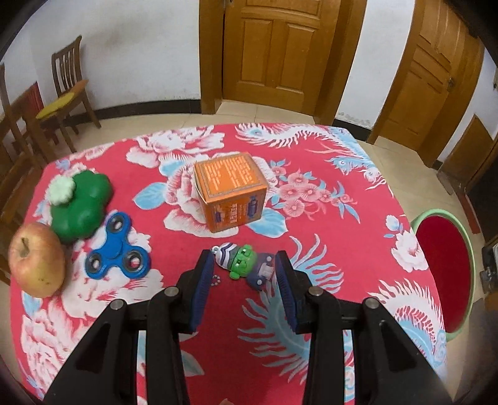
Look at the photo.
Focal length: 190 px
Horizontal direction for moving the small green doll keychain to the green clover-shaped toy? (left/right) left
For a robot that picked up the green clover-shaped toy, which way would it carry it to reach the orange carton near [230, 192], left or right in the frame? right
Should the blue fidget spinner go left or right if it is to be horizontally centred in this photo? right
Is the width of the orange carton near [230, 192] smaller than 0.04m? no
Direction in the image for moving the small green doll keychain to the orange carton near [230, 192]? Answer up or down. up
